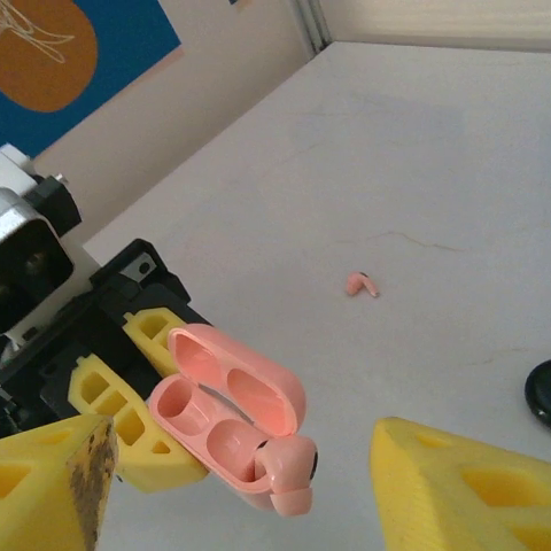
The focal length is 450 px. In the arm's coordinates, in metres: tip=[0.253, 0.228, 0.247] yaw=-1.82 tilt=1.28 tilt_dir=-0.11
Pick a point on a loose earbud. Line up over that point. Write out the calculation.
Loose earbud: pixel (357, 284)
Spot straight below the gripper: (318, 511)
Error right in the image ≈ 0.011 m
Error up in the image ≈ 0.237 m
Image right, in the arm's axes = (cos(yaw), sin(yaw)) = (cos(-1.82), sin(-1.82)) = (-0.247, -0.969)
Image up, in the arm's axes = (-sin(yaw), cos(yaw)) = (0.969, -0.247)
Move = error right × image right + error up × image up = 0.011 × (-0.247, -0.969) + 0.237 × (0.969, -0.247) = (0.227, -0.069) m
Goal = tip + move = (0.253, 0.228) + (0.227, -0.069) = (0.480, 0.159) m
Distance to move = √(0.227² + (-0.069)²) = 0.237 m
Lined up before the move (within 0.02 m)? 0.237 ≥ 0.02, so no
